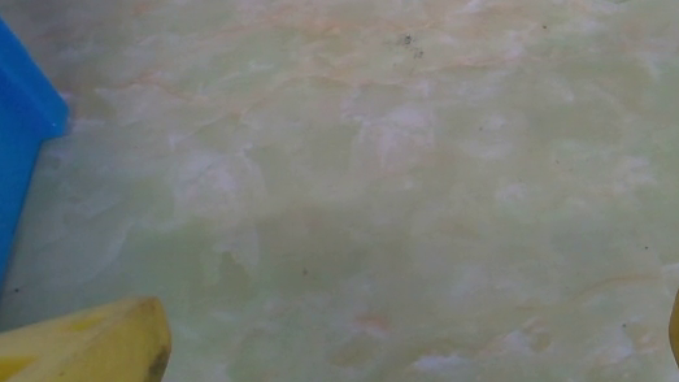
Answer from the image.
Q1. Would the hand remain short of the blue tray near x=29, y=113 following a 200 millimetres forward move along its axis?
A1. no

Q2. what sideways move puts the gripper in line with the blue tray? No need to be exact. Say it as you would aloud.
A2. left by one hundred fifty millimetres

